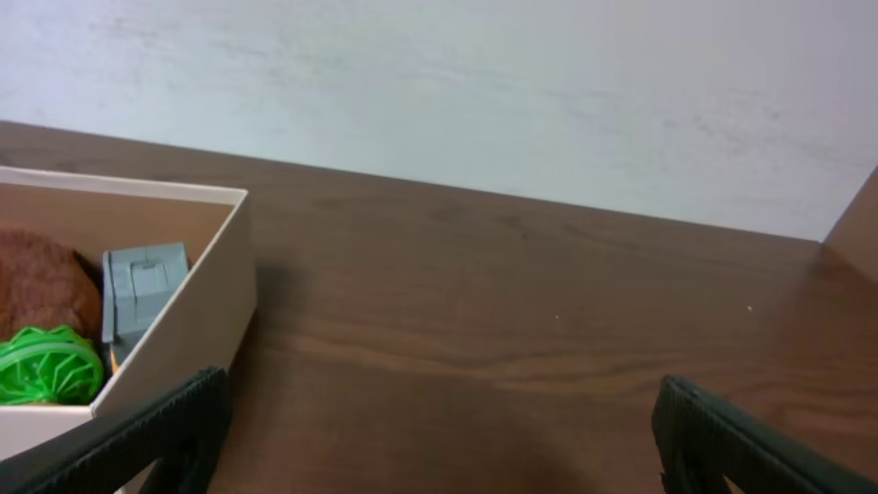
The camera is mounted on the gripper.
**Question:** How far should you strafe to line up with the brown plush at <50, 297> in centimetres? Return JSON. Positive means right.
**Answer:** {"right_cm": -21.5}

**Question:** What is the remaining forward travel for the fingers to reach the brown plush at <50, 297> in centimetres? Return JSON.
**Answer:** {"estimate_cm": 13.8}

